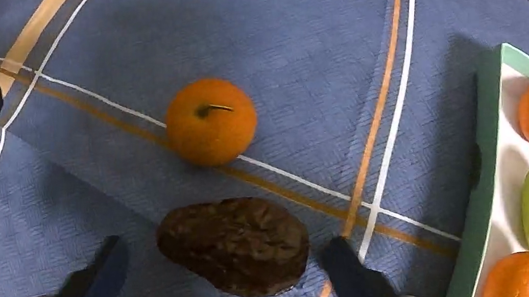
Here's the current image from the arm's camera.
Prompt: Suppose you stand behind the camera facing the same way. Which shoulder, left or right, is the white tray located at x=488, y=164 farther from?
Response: left

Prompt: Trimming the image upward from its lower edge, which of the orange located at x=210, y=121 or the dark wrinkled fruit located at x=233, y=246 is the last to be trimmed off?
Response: the orange

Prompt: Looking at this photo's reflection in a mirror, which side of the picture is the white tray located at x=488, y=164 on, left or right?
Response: left

